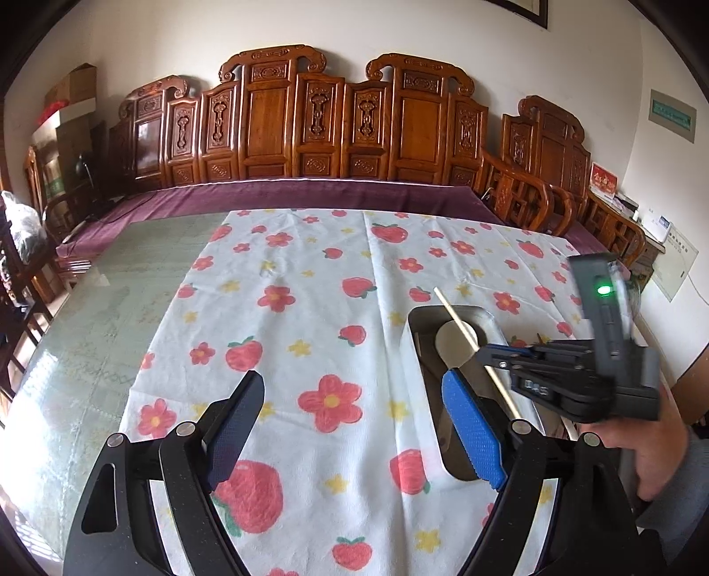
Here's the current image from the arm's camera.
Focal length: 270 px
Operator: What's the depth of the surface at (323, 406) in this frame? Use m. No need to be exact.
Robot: 0.28 meters
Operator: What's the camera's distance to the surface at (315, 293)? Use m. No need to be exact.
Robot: 0.41 meters
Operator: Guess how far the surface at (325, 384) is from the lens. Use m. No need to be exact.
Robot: 0.30 meters
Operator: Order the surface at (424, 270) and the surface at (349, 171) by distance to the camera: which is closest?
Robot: the surface at (424, 270)
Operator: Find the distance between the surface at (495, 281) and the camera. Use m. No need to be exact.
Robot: 0.47 meters
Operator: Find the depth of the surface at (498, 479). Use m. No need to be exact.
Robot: 0.06 meters
